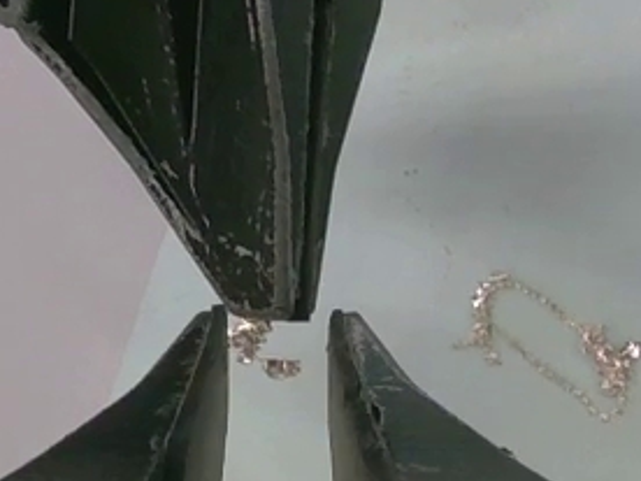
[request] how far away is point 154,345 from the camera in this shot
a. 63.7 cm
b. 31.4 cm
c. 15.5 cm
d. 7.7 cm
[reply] a. 63.7 cm
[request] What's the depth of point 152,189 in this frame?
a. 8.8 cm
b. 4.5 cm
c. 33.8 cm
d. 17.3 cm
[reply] d. 17.3 cm
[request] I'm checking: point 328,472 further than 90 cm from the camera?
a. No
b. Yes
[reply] a. No
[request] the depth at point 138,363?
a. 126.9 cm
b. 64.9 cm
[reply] b. 64.9 cm
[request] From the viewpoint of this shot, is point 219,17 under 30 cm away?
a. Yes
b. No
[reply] a. Yes
